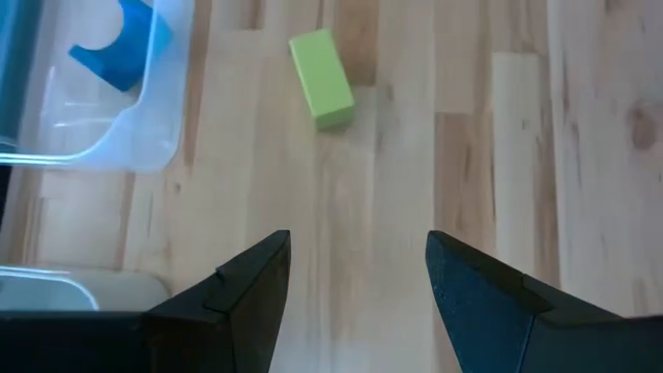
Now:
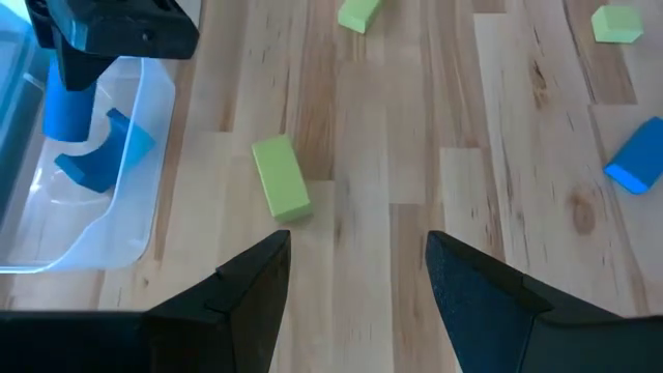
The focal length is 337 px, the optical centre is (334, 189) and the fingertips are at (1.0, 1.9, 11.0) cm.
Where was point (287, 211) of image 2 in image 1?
[329, 112]
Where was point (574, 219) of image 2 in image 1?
[633, 133]
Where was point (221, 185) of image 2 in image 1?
[253, 88]
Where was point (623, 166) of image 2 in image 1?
out of view
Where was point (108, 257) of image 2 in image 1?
[137, 158]
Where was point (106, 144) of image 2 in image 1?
[125, 36]
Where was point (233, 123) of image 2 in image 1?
[264, 19]
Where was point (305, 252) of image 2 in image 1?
[345, 160]
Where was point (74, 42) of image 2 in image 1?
out of view
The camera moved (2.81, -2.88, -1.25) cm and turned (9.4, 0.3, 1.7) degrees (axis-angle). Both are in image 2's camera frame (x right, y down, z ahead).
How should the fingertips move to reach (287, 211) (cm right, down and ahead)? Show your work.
Same point in image 1: (329, 112)
Lens distortion: small
Corrected for the turn = (329, 112) rotated by (-9.4, -0.3, -1.7) degrees = (326, 169)
Parallax in y = 169 - 211 = -42 px
Pixels from centre = 169 - 189 = -20 px
Depth = (focal length × move down - pixels from centre × move ahead) / parallax = (337 × (-2.88) - (-20) × (-1.25)) / (-42) = (-970.56 - 25) / (-42) = -995.56 / (-42) = 23.7 cm
Right of the camera = (x - centre x) × depth / focal length = (287 - 334) × 23.7 / 337 = -3.3 cm
Down from the camera = (y - centre y) × depth / focal length = (211 - 189) × 23.7 / 337 = 1.5 cm
Offset = (right, down, depth) - fingertips = (-3.3, 1.5, 23.7) - (1.0, 1.9, 11.0) = (-4.3, -0.4, 12.7) cm
If I closed now, would that point be between the fingertips? no
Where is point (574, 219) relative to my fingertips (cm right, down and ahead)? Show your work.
Same point in image 1: (633, 133)
Lens distortion: small
Corrected for the turn = (633, 133) rotated by (-9.4, -0.3, -1.7) degrees = (624, 180)
Parallax in x = 624 - 574 = 50 px
Pixels from centre = 624 - 334 = 290 px
Depth = (focal length × move right - pixels from centre × move ahead) / parallax = (337 × 2.81 - 290 × (-1.25)) / 50 = (946.97 - (-362.5)) / 50 = 1309.47 / 50 = 26.2 cm
Right of the camera ≈ 18.9 cm
Down from the camera ≈ 2.3 cm
Offset = (right, down, depth) - fingertips = (18.9, 2.3, 26.2) - (1.0, 1.9, 11.0) = (17.9, 0.4, 15.2) cm
If I closed now, would that point be between the fingertips? no
